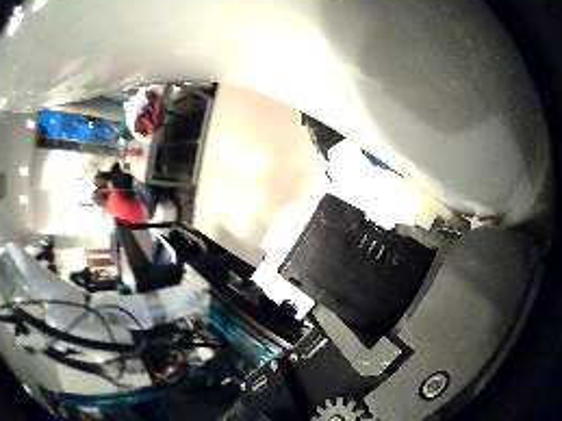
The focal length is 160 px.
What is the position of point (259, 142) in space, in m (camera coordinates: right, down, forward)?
(-0.052, -0.172, 0.388)

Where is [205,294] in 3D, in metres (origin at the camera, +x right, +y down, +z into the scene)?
(-0.205, 0.243, 0.410)

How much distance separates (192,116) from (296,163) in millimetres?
1998

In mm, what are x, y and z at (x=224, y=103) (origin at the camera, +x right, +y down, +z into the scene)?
(-184, -366, 464)

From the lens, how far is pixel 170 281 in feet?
1.819

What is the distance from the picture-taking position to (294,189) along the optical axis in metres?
0.344

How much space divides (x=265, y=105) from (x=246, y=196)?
247mm

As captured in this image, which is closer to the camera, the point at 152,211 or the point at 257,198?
the point at 257,198

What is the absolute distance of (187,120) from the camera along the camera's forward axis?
1675 millimetres

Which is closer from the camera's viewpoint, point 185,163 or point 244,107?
point 244,107

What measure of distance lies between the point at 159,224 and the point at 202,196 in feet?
2.928

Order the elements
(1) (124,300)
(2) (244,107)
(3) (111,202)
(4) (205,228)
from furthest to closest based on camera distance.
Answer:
(3) (111,202)
(4) (205,228)
(2) (244,107)
(1) (124,300)

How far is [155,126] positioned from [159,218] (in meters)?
1.147

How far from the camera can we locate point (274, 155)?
36.6 centimetres

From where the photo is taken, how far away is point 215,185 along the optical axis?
1.568ft

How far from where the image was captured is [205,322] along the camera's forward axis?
426mm

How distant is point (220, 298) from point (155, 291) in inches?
7.31

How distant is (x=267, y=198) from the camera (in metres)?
0.378

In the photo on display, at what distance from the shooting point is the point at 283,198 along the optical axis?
0.358 meters

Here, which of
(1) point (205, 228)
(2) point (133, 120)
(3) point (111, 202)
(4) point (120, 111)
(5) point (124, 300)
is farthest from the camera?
(4) point (120, 111)

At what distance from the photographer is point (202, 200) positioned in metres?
0.515

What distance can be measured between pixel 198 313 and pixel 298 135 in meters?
0.550

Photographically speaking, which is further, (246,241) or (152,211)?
(152,211)
